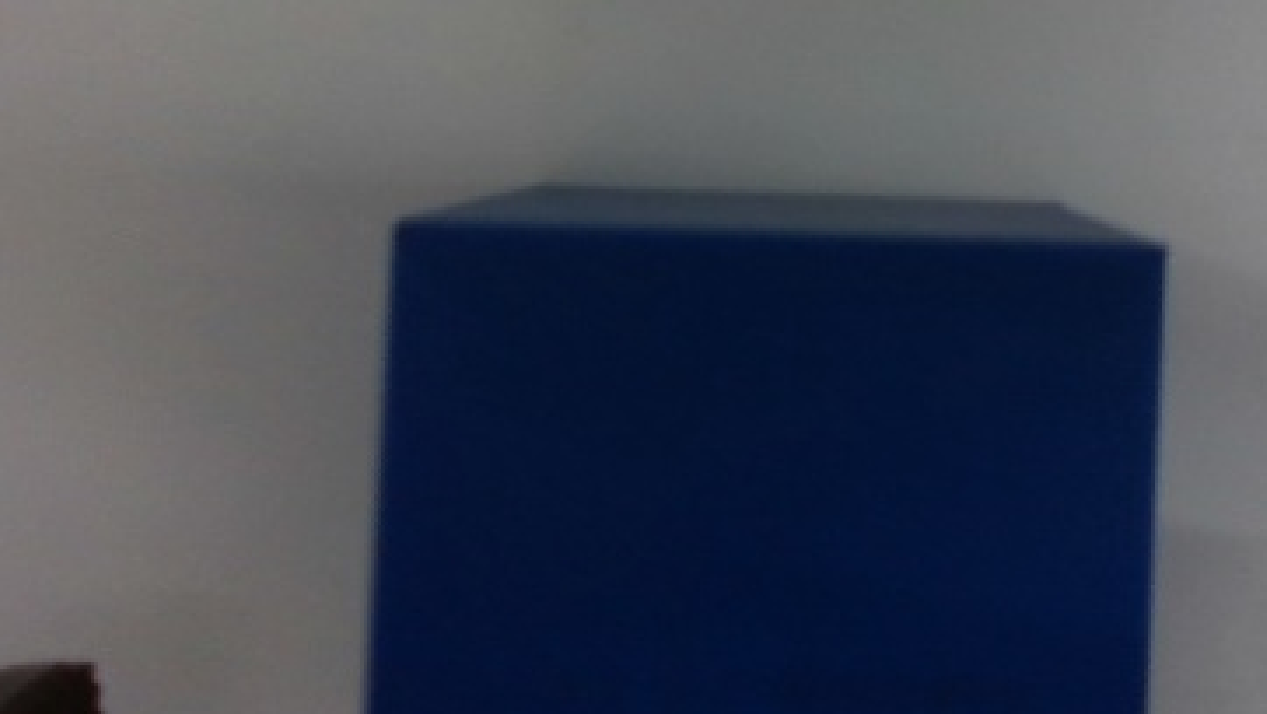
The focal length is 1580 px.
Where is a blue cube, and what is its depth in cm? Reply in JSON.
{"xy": [771, 474], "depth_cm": 12.2}
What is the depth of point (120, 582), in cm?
17.0
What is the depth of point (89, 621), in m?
0.170
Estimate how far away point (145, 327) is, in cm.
16.6
